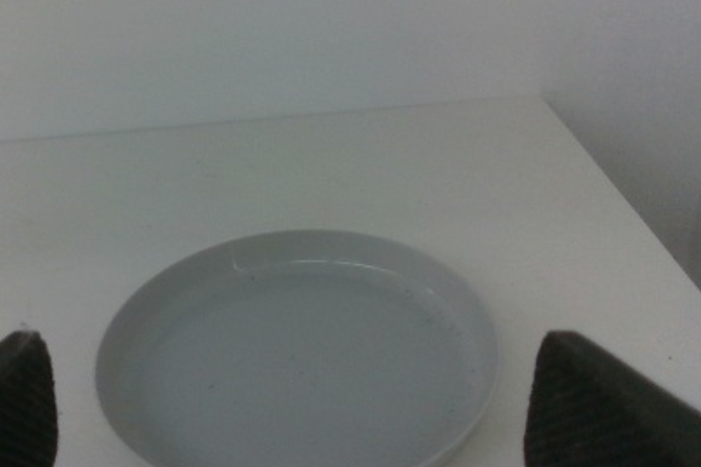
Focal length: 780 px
how far is the hand from the grey bowl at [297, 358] at the finger tips
[1] 10 inches
[2] 21 inches
[3] 42 inches
[4] 84 inches

1

